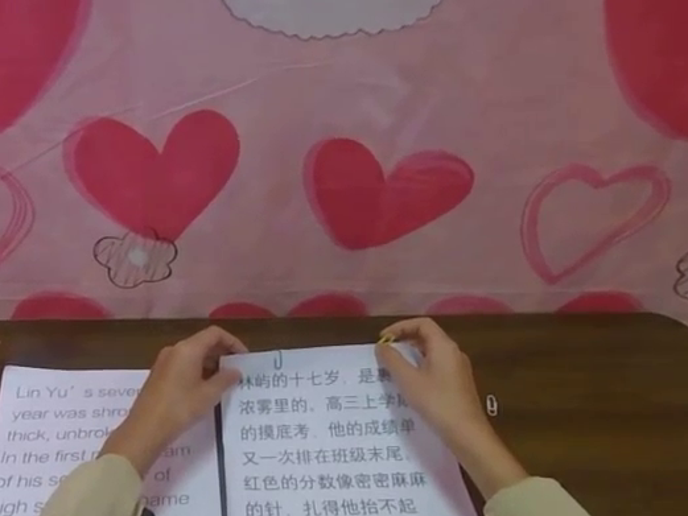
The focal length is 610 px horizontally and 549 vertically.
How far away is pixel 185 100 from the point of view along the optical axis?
523mm

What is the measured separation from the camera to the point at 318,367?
579 millimetres

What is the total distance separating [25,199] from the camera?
54.6 cm

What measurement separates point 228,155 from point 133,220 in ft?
0.393

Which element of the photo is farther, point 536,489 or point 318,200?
point 318,200

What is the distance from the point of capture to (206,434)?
55.0cm

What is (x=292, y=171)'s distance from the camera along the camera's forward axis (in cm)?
59.1

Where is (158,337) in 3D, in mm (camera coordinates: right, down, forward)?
(-212, 100, 677)

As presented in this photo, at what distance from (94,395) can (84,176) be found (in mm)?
238

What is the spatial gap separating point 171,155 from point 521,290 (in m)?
0.426

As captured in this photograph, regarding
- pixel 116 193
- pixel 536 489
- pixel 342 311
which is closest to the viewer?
pixel 536 489

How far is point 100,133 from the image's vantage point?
0.522 meters

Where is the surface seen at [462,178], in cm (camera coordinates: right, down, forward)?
(10.8, -8.1, 61.6)

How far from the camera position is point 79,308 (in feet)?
2.145

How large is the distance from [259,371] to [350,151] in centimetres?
24.1

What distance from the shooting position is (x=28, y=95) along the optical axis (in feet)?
1.597

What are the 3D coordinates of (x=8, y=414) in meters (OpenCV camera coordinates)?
(-0.317, 0.164, 0.528)

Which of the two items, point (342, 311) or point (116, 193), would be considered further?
point (342, 311)

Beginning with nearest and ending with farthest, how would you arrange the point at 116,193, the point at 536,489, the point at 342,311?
the point at 536,489
the point at 116,193
the point at 342,311

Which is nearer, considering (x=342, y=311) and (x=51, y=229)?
(x=51, y=229)

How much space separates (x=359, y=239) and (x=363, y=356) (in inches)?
5.54

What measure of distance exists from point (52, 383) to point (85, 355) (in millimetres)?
53

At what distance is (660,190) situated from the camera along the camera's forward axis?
680 mm
